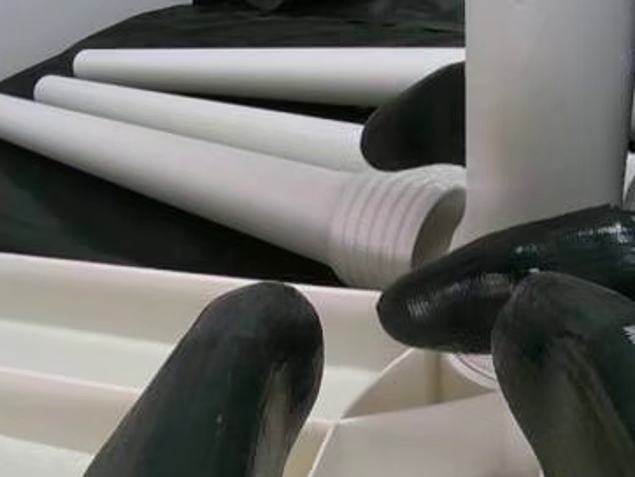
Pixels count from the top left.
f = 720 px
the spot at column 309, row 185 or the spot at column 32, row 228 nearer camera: spot at column 309, row 185
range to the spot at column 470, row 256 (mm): 135
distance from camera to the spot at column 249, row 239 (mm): 289
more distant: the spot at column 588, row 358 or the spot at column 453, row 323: spot at column 453, row 323
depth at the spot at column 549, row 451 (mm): 80
